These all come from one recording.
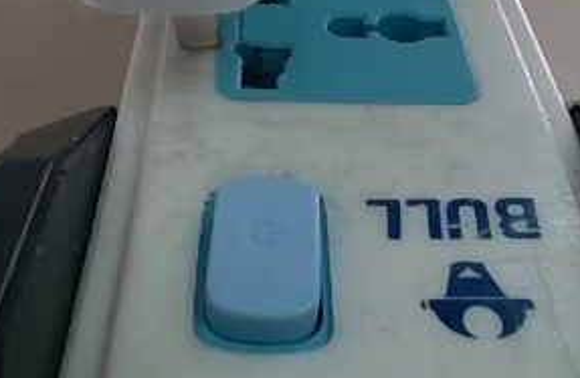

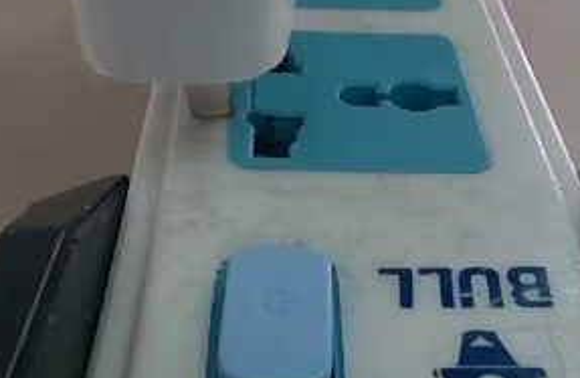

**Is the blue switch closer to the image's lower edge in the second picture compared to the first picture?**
Yes

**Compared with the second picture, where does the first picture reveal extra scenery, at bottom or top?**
Bottom

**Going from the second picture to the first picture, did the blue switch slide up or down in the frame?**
Up

